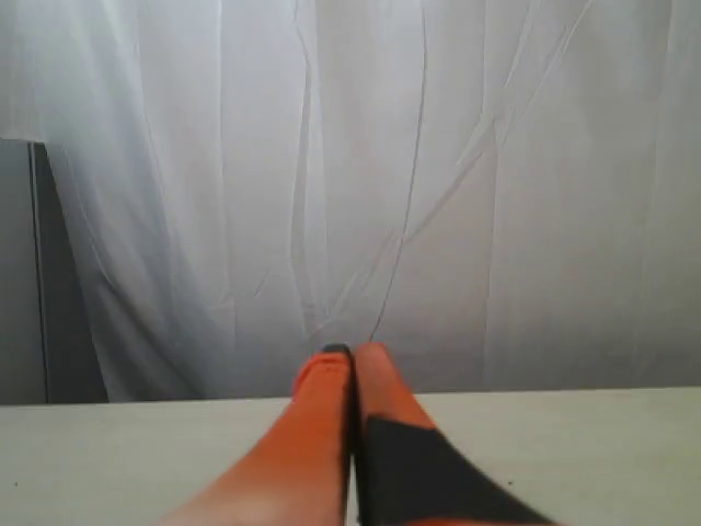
Report the depth value at the spot at pixel column 337, row 293. Tell me briefly. Close to 84.0 cm.
Can you tell how far the spot at pixel column 234, row 239 is from the camera? Tell me briefly. 81.1 cm, roughly.
Let me know the depth of the spot at pixel column 320, row 340. Tell me briefly. I'd say 85.9 cm.
Tell me how far into the scene the spot at pixel column 345, row 118 sits, measured from the camera. Tell me briefly. Depth: 77.1 cm.
Distance of the spot at pixel column 140, row 284 from the lens? Tell me briefly. It's roughly 85.5 cm from the lens.
Does the spot at pixel column 261, row 288 lie beyond 50 cm of the camera? yes
